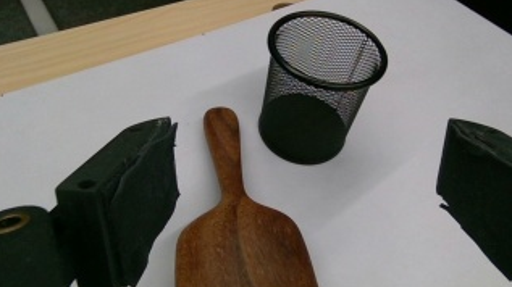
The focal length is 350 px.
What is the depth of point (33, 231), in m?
0.062
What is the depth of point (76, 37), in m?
0.391
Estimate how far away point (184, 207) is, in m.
0.267
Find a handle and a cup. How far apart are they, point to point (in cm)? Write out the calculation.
Handle: pixel (220, 121), depth: about 29.6 cm
Cup: pixel (330, 58), depth: about 31.4 cm
Offset in the image plane: about 11.1 cm
Depth offset = 31.4 - 29.6 = 1.8 cm
Straight-line distance = sqrt(offset in the image plane^2 + depth offset^2) = sqrt(11.1^2 + 1.8^2) = 11.2 cm
